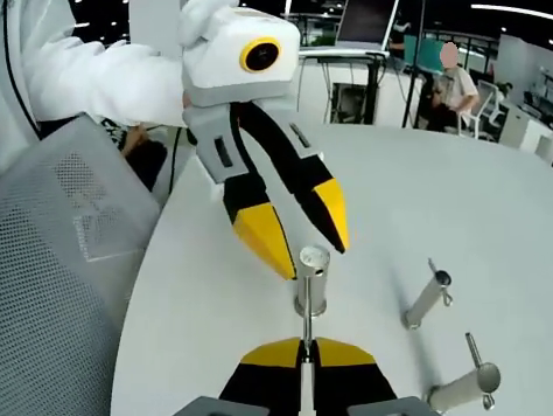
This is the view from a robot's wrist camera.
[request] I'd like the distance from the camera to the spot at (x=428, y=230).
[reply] Around 25.0 centimeters
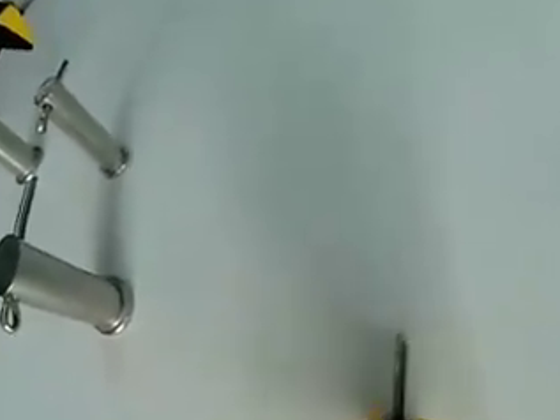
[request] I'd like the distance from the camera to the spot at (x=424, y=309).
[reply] Around 12.3 centimeters
